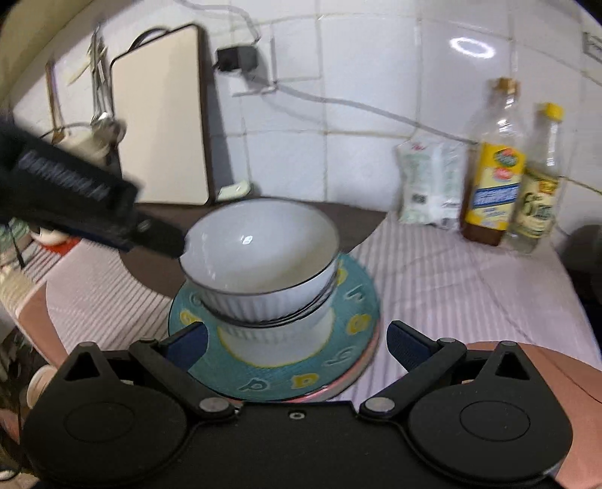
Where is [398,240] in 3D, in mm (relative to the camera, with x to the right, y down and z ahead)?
(152, -34, 401)

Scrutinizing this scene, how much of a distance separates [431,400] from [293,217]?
201 mm

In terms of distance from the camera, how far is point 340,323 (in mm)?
256

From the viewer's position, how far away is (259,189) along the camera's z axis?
546 mm

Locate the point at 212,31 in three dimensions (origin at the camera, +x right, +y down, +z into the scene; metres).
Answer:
(-0.150, -0.412, 0.355)

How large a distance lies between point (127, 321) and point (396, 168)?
465 mm

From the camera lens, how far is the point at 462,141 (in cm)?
35.8

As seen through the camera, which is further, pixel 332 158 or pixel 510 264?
pixel 332 158

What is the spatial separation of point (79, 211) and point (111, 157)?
0.650 m

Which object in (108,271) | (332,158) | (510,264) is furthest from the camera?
(332,158)

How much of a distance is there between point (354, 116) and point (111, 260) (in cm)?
47.7

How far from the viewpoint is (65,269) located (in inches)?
15.83

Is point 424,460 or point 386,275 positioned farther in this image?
point 386,275

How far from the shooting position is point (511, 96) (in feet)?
0.822

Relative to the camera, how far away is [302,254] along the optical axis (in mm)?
235

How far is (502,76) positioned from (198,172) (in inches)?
21.98

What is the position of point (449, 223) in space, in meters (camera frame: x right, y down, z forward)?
(0.247, -0.063, 0.403)

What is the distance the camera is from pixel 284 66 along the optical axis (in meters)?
0.378

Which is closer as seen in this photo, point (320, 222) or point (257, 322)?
point (257, 322)

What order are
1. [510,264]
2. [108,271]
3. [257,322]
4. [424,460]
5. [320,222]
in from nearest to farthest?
[424,460], [257,322], [320,222], [510,264], [108,271]

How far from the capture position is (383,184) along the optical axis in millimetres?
457

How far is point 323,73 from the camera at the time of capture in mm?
369

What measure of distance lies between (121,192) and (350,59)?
40.7 cm
